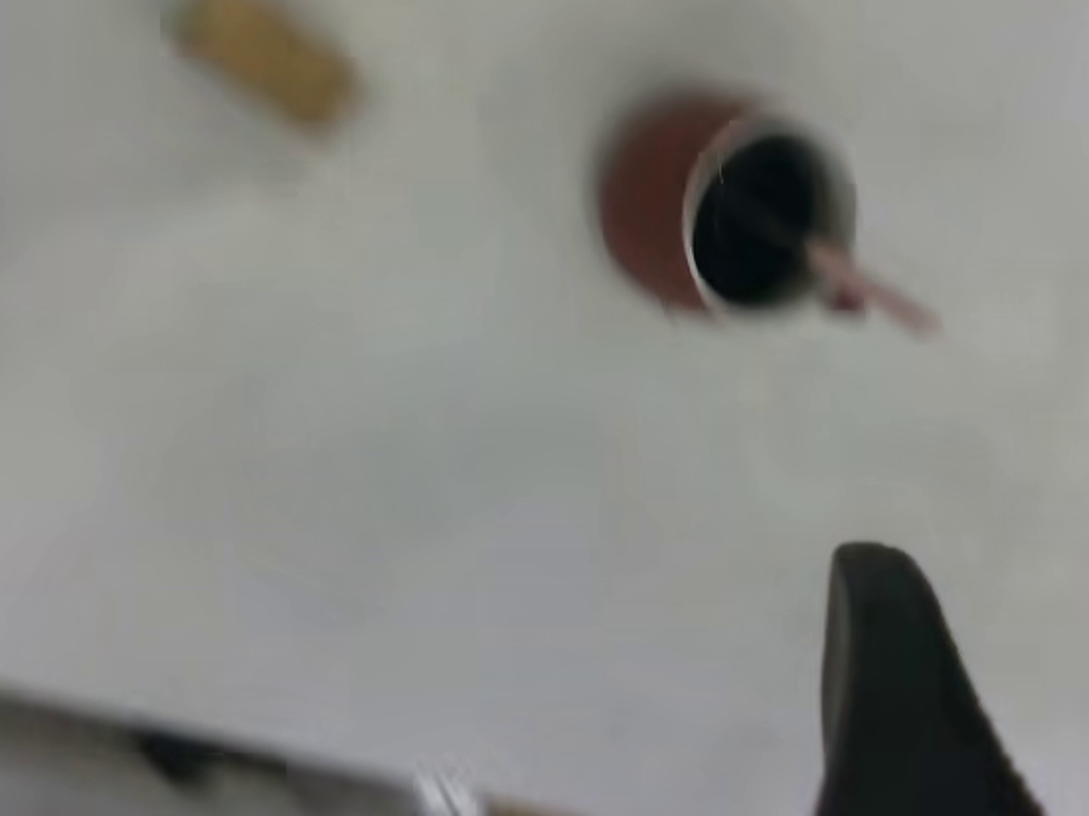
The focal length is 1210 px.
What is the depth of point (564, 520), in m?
0.585
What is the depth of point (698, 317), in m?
0.592
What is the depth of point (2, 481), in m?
0.486
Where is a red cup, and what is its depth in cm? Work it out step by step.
Location: (692, 145)
Edge pixels: (599, 203), (852, 203)
Apparent size = 852 − 599 = 253 px
Actual size ≈ 11.3 cm
Depth = focal length × actual size ÷ apparent size = 1210 × 11.3 ÷ 253 = 54.0 cm
